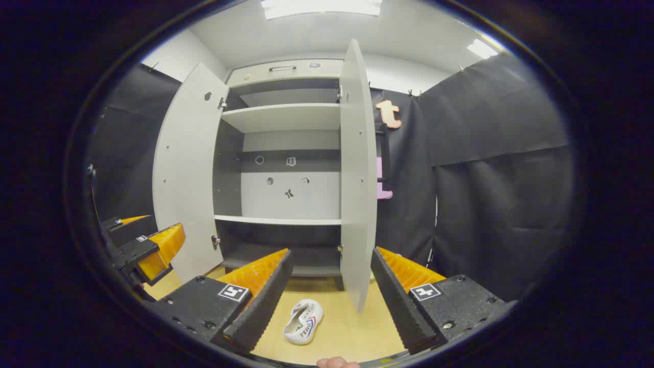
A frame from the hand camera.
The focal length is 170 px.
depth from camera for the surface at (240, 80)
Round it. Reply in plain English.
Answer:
The scene depth at the surface at (240, 80) is 48 cm.
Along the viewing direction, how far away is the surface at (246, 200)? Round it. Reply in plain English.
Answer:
Along the camera's viewing axis, the surface at (246, 200) is 76 cm out.
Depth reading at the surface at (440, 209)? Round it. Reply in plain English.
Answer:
Relative to the camera, the surface at (440, 209) sits at a depth of 101 cm.
